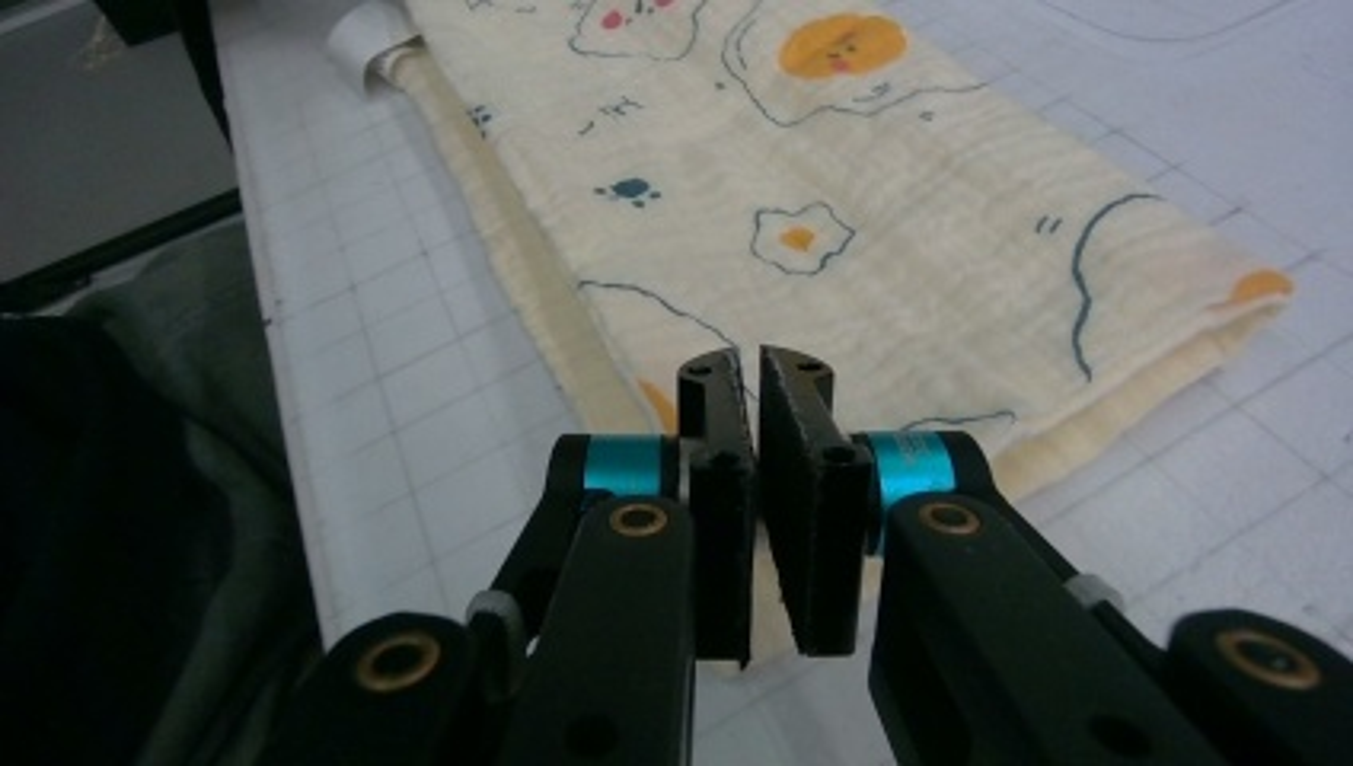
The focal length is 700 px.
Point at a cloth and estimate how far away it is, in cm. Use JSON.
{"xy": [754, 180], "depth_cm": 20.4}
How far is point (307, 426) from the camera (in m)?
0.18
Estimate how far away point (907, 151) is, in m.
0.19
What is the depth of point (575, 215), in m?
0.20
